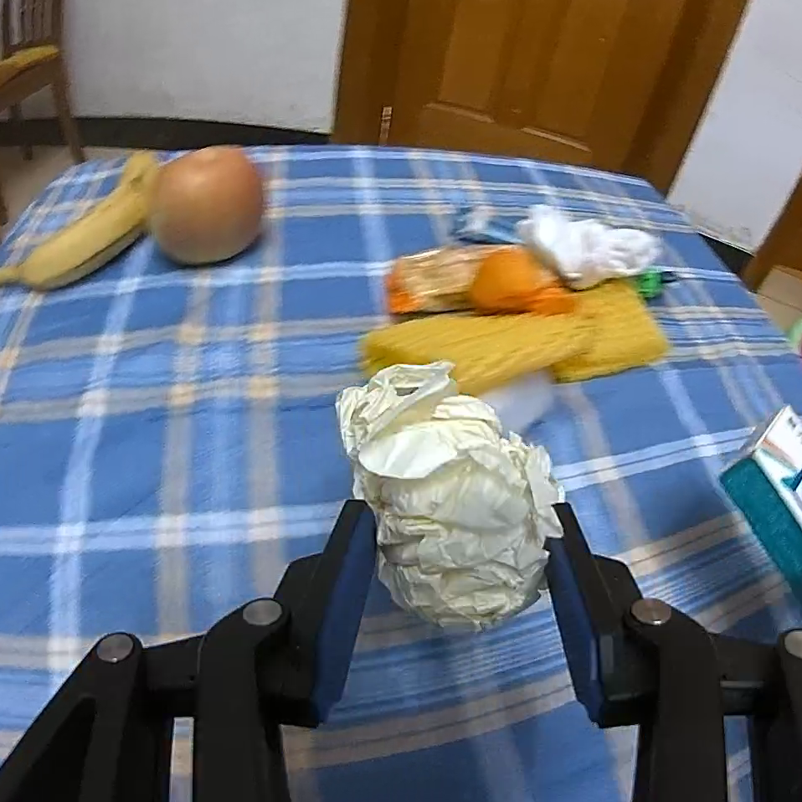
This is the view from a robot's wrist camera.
Prompt: Which way should I push the white pouch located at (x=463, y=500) to get it farther from the banana: right or left, from the camera's view?
Response: right

Prompt: Bucketing x into two bins where bin 0 is the right half, which does the banana fall in, column 1 or column 0?
Response: column 1

Prompt: If a torch held at the camera lights two identical objects, which ends up lit more weakly, the white pouch or the banana?
Response: the banana

Prompt: To touch the white pouch, would the camera have to travel farther than the banana is from it?
Response: no

Prompt: If rows were numbered upward starting from the bottom edge, which of the white pouch or the banana would be in a lower-numbered row?
Response: the white pouch

